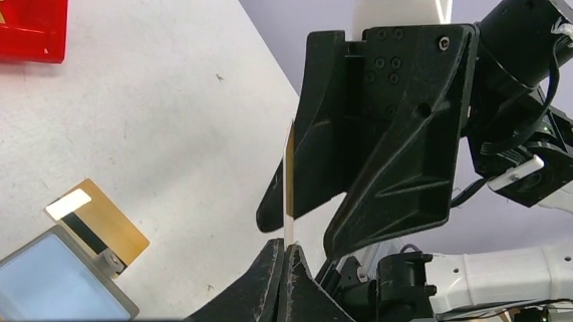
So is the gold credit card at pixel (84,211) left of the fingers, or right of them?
Left!

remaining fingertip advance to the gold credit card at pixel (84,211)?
The gold credit card at pixel (84,211) is 5.4 inches ahead.

